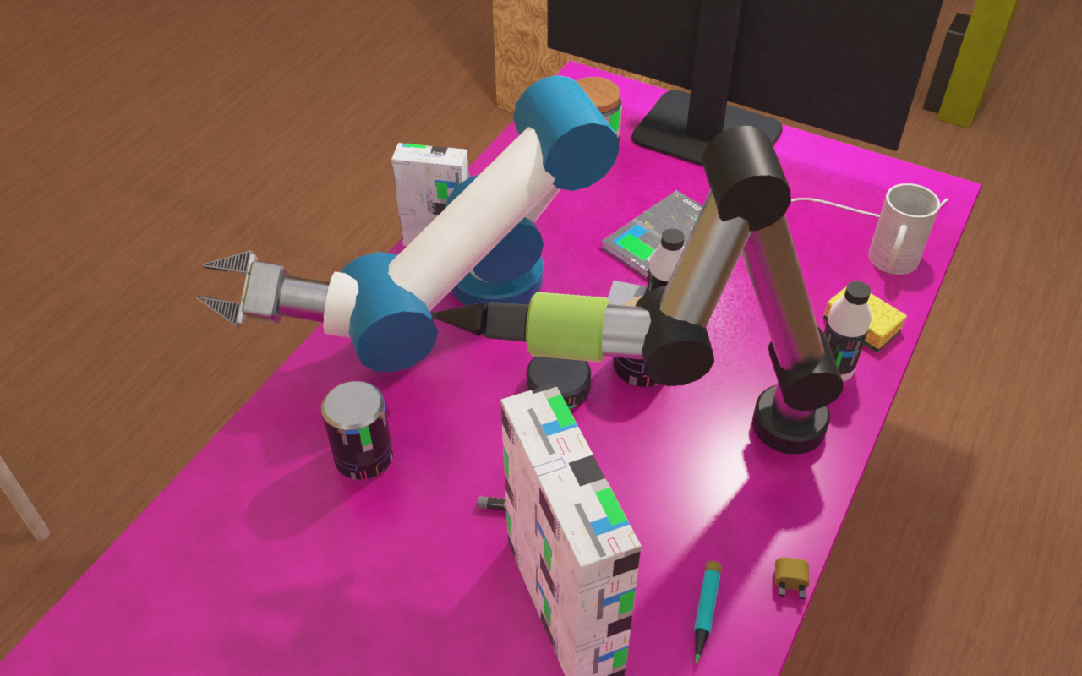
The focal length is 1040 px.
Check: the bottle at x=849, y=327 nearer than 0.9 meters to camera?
no
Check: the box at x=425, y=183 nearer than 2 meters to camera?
yes
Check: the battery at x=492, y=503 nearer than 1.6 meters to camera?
yes
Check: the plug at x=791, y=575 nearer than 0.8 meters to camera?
no
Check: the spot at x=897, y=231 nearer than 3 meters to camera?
yes
